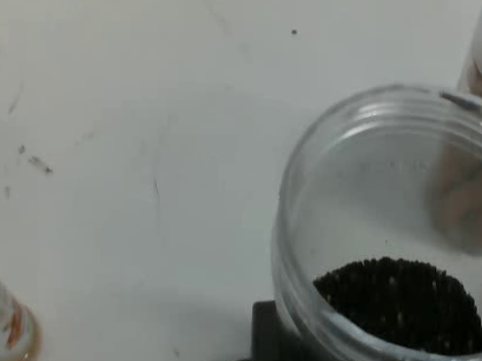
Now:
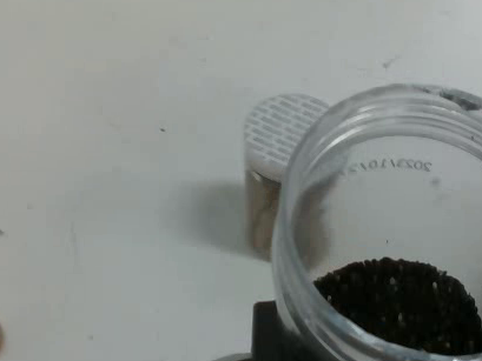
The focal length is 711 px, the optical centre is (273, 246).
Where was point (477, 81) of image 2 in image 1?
out of view
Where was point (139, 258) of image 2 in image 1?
[255, 225]
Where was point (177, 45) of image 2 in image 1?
out of view
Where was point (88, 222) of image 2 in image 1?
[179, 164]
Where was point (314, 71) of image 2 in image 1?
out of view
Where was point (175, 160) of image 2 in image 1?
[311, 76]
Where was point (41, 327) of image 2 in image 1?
[100, 325]
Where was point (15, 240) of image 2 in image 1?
[69, 183]
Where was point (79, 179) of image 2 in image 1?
[167, 96]
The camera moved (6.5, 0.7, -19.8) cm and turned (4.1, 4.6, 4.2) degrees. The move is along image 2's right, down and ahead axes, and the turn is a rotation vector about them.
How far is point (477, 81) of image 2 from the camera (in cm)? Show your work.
Same point in image 1: out of view, so can't triangulate
Depth by eye ~ 64.0 cm
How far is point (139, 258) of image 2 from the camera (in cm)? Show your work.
Same point in image 1: (255, 225)
Lens distortion: small
Without the rotation = (255, 225) rotated by (-4.1, -4.6, -4.2) degrees = (198, 279)
Disparity in x = 198 - 139 = 59 px
Pixels from centre = 198 - 273 = -75 px
Depth = (focal length * move right - pixels from centre * move ahead) / disparity = (711 * 6.5 - (-75) * (-19.8)) / 59 = (4621.5 - 1485) / 59 = 3136.5 / 59 = 53.2 cm
